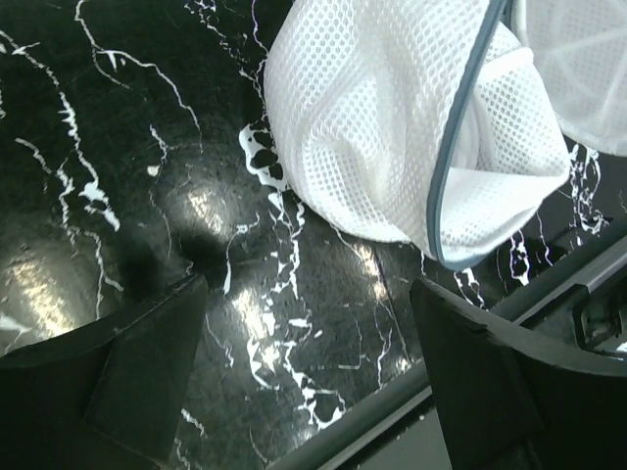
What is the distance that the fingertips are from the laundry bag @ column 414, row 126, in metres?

about 0.085 meters

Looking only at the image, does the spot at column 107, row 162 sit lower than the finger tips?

no

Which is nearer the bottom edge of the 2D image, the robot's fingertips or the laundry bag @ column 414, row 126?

the robot's fingertips

